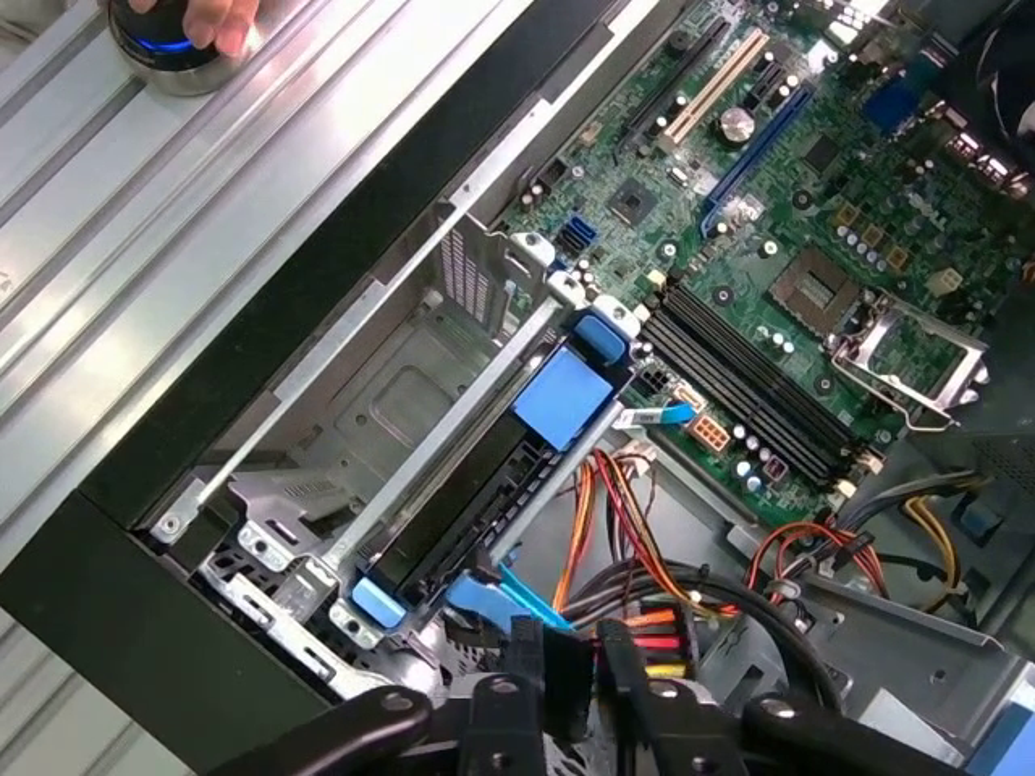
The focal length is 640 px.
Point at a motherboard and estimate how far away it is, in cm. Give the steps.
Position in the image: (793, 214)
Opposite edges: (627, 79), (976, 400)
Size in the image = sqrt((976 - 627)**2 + (400 - 79)**2) = 474 px
Real size ~ 26.2 cm
Distance = focal length * real size / size in the image = 640 * 26.2 / 474 = 35.4 cm
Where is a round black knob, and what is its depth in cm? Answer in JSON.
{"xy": [152, 36], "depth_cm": 33.5}
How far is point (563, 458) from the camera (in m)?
0.212
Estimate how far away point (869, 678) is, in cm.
25.4
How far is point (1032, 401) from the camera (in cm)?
30.1
